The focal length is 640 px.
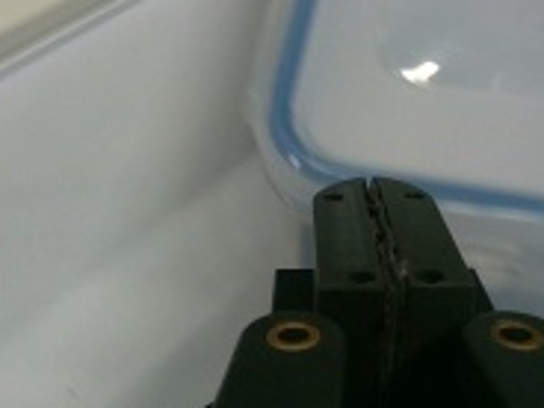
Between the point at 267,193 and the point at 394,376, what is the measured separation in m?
0.11

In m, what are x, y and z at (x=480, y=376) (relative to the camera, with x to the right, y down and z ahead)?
(0.022, 0.019, 0.067)

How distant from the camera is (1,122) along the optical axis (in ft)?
0.67

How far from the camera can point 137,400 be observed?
0.16 metres

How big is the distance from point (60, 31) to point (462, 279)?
0.604ft

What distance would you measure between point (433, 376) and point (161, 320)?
0.10 m

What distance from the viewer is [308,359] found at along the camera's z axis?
6.9 cm

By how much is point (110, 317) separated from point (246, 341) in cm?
10.4

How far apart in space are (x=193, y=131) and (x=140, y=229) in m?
0.04

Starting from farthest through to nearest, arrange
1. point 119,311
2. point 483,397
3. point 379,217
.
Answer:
point 119,311 > point 379,217 > point 483,397

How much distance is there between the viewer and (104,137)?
20.1cm

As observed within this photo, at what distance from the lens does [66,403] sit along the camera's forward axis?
156mm

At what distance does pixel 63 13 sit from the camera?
219mm

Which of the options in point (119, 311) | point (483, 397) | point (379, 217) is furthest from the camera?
point (119, 311)

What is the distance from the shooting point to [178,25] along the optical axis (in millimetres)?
229

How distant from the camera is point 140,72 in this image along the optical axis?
0.709 feet

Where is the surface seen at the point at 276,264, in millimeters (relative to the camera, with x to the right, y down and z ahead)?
(2, 17, 176)

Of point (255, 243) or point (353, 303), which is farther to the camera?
point (255, 243)

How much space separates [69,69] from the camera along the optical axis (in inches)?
8.55

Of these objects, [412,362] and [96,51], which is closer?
[412,362]

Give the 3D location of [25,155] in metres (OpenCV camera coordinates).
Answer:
(-0.074, -0.015, 0.198)

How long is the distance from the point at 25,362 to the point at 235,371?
11.3 centimetres
